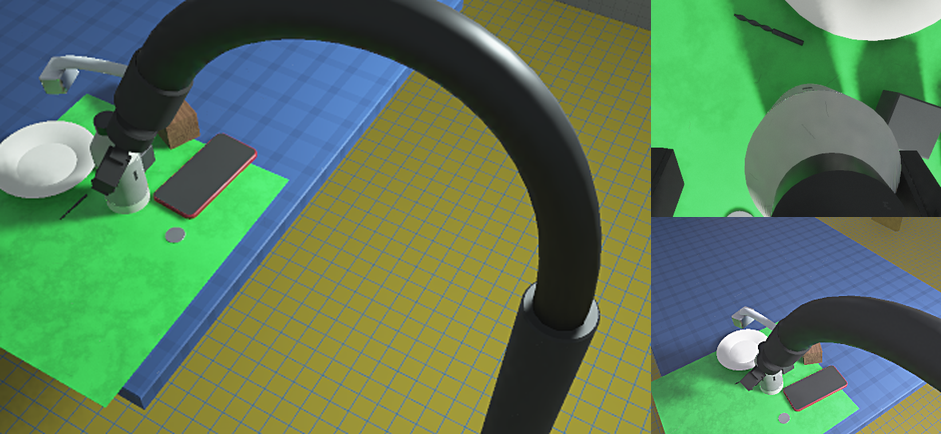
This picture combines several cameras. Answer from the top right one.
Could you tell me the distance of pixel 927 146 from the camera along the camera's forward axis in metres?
0.17

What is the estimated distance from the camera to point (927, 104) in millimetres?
165

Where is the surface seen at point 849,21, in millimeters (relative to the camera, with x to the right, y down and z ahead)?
(33, -54, 178)

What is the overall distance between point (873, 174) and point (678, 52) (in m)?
0.17

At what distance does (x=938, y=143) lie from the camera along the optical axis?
7.90 inches

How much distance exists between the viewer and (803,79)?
196 millimetres

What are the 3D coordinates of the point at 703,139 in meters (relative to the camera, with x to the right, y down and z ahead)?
(-0.067, 0.022, 0.201)

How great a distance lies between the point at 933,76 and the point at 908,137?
0.06 meters

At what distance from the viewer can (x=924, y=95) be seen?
7.74 inches

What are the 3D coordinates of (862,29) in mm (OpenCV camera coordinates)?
(41, -49, 177)

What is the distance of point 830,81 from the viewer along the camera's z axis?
0.20 metres

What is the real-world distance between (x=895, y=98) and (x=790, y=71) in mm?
71

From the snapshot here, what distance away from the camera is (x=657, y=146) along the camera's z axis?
202 millimetres

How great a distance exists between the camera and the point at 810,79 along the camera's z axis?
0.642 feet

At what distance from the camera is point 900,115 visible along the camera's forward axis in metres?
0.17

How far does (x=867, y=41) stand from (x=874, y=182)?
0.496ft
